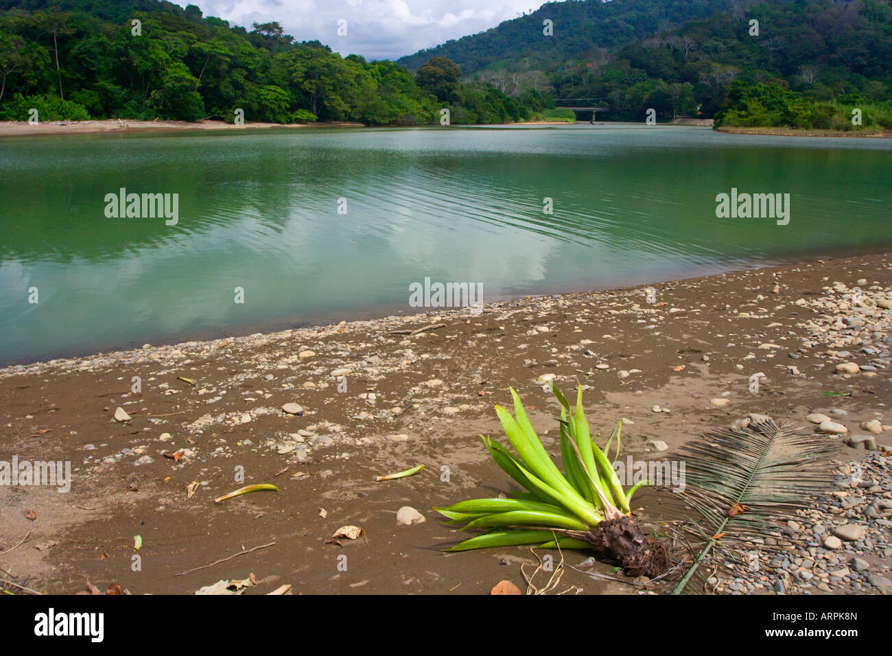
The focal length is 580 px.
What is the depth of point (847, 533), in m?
3.21
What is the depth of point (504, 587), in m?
3.06
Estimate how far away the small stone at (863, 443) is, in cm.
433.6
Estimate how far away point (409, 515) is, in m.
3.91
